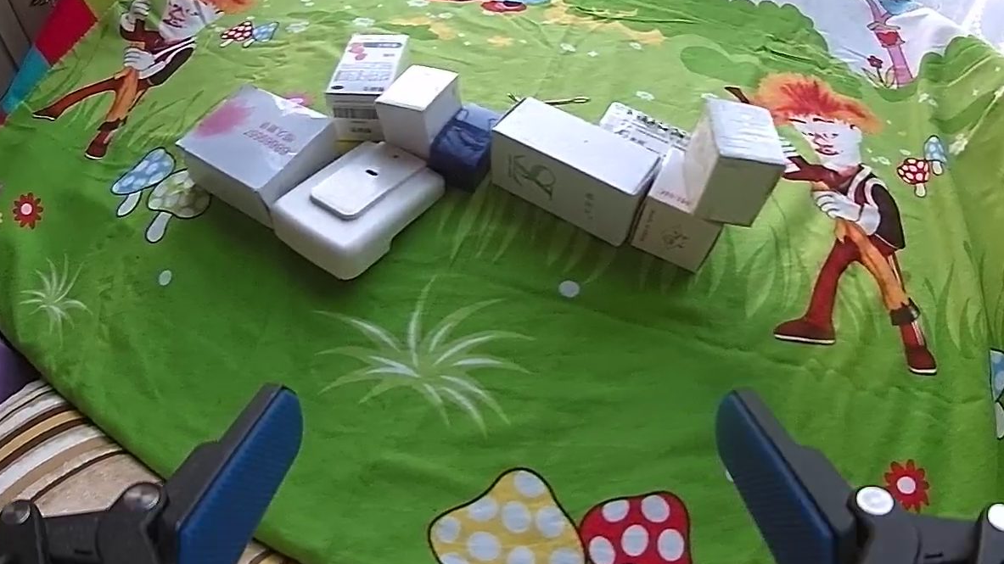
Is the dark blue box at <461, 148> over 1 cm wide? yes
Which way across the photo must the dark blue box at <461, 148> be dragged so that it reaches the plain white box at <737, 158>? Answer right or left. right
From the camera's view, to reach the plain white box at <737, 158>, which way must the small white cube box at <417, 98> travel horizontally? right
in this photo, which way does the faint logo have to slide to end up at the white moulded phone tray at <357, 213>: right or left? left
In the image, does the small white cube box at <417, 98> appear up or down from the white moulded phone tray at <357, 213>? up
